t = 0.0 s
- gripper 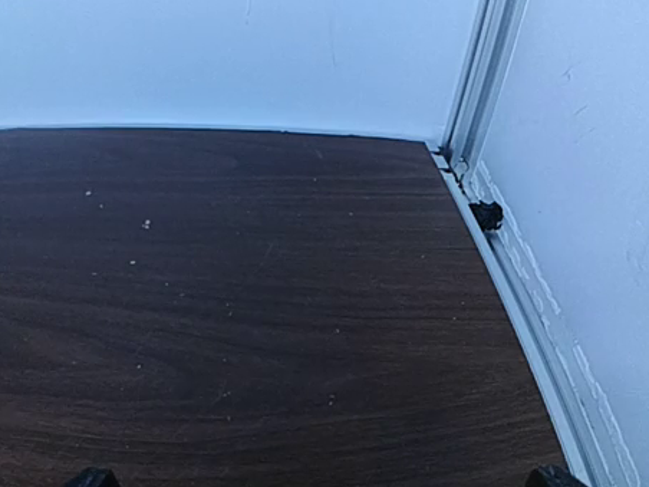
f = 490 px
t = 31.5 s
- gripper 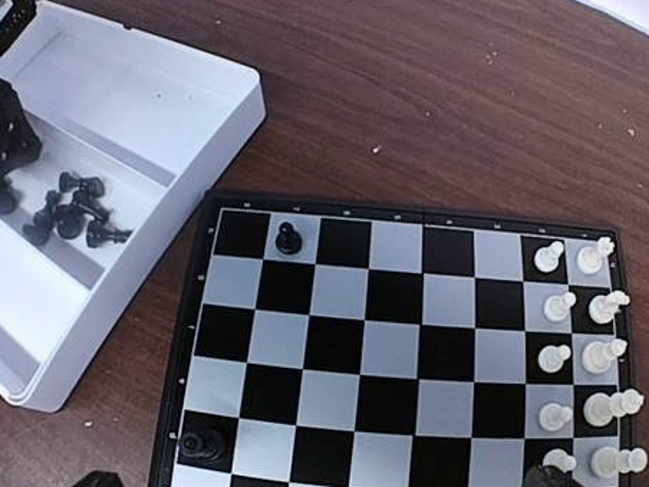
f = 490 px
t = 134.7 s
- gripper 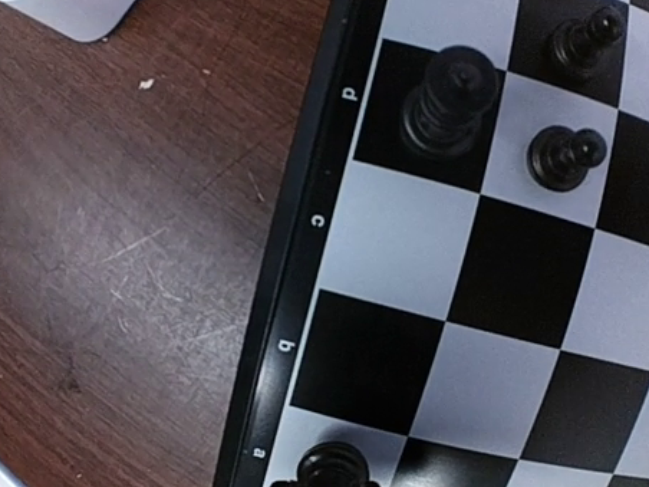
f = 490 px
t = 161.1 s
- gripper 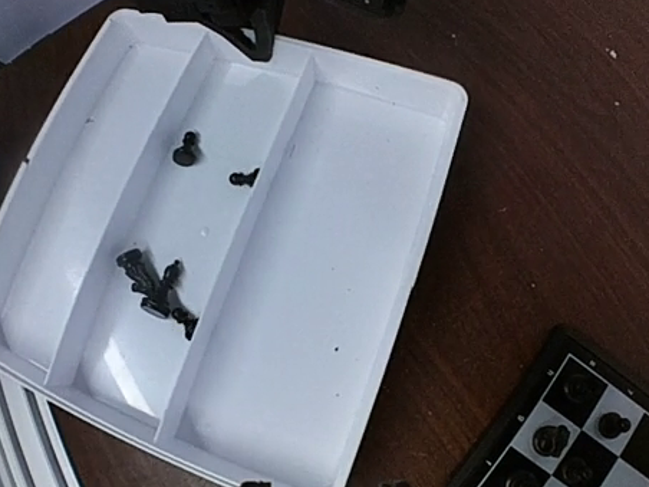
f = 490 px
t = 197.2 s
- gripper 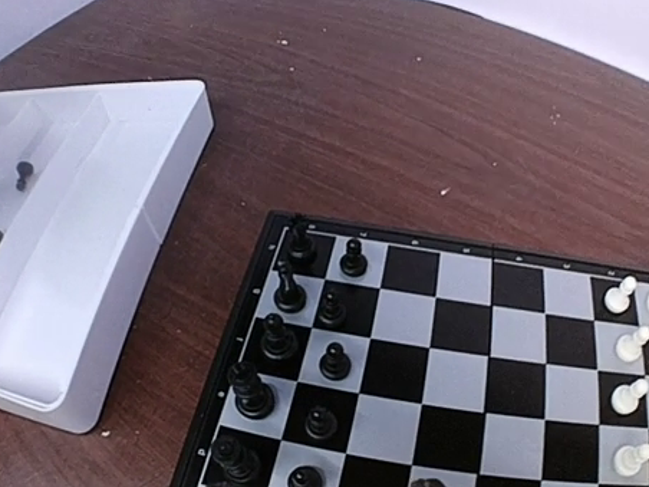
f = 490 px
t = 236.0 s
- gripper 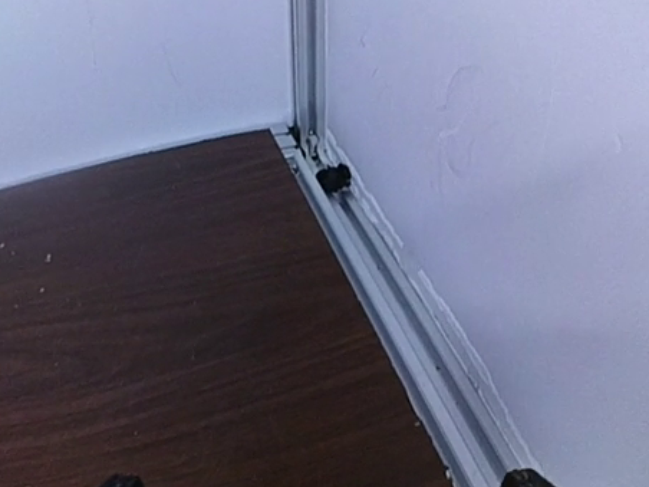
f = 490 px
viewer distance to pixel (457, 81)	10.5 inches.
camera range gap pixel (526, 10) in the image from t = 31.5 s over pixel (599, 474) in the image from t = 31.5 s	7.5 inches.
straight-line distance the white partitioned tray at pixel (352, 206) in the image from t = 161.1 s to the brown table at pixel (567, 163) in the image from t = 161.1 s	6.3 inches.
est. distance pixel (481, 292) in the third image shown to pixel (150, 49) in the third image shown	4.6 inches.
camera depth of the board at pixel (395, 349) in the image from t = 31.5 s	10.5 inches.
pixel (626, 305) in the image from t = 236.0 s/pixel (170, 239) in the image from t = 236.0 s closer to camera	Pixel (626, 305) in the image from t = 236.0 s.
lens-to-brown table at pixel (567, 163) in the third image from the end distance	12.4 inches.
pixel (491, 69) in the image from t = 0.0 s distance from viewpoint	15.7 inches.
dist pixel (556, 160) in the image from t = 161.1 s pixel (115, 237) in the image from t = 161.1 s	12.1 inches.
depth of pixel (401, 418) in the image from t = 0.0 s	8.5 inches.
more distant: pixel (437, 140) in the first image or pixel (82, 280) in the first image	Pixel (437, 140) in the first image.
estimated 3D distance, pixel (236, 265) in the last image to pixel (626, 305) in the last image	10.0 inches.
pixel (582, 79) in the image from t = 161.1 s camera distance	13.3 inches.
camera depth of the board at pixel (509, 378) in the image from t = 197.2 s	9.2 inches.
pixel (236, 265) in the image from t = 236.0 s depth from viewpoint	13.6 inches.
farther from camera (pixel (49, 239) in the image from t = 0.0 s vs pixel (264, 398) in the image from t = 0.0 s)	Pixel (49, 239) in the image from t = 0.0 s.
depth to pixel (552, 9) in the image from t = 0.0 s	12.5 inches.
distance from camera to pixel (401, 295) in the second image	11.0 inches.
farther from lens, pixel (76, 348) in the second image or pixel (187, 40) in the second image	Pixel (187, 40) in the second image.
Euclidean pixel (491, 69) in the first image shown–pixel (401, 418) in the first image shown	12.6 inches.
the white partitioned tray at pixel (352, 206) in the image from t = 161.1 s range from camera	12.2 inches.
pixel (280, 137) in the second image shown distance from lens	13.7 inches.
